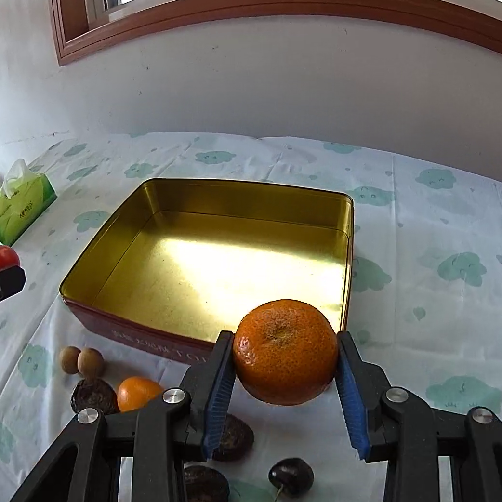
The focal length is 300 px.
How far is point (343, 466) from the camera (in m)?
0.163
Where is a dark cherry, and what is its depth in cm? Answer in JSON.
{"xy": [292, 474], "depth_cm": 14.5}
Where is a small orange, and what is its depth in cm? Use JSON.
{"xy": [284, 346], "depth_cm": 9.8}
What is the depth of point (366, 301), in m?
0.254
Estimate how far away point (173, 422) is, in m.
0.065
